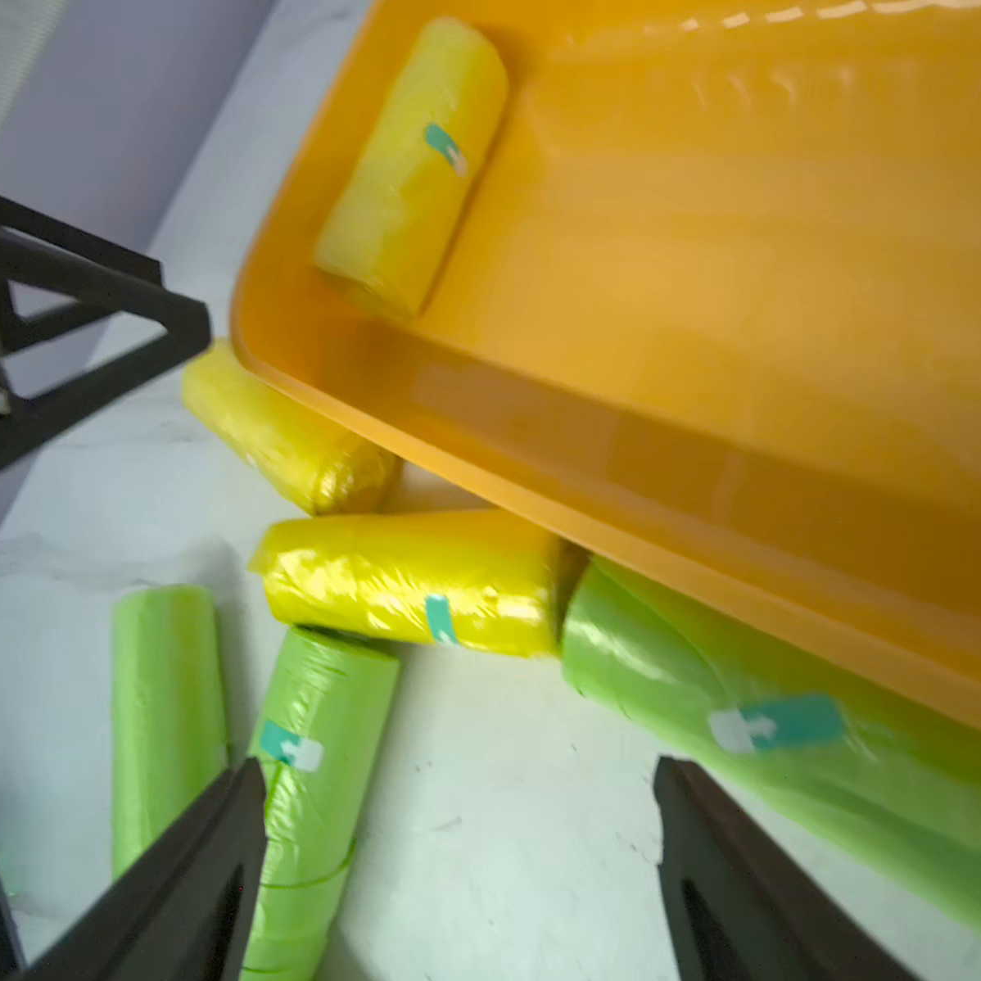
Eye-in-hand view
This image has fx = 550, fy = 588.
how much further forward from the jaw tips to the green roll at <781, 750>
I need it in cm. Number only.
3.2
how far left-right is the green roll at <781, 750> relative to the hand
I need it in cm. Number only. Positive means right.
8.0
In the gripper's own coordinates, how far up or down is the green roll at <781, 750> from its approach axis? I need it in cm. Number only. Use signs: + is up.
-2.8
